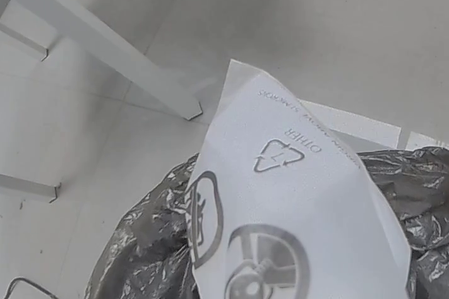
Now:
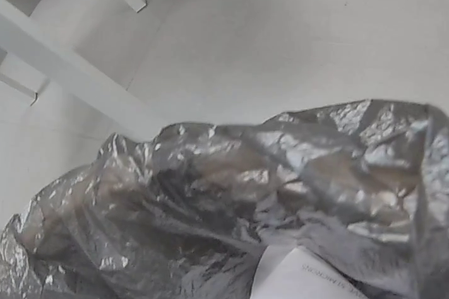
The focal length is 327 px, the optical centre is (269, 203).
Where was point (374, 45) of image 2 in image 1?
[366, 40]
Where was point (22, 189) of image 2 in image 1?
[38, 142]
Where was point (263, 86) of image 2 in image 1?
[271, 66]
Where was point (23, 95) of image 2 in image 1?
[31, 50]
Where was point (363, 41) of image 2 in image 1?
[357, 36]
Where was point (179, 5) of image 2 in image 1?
out of view
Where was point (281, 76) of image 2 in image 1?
[286, 58]
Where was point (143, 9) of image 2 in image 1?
out of view
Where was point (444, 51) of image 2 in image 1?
[423, 52]
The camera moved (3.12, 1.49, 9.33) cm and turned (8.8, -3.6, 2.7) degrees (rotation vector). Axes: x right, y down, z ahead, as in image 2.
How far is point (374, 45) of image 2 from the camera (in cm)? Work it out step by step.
Same point in image 1: (366, 40)
Lens distortion: too large to triangulate
Depth ≈ 34.9 cm
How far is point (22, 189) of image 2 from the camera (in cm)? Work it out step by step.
Same point in image 1: (38, 142)
Lens distortion: too large to triangulate
Depth ≈ 54.4 cm
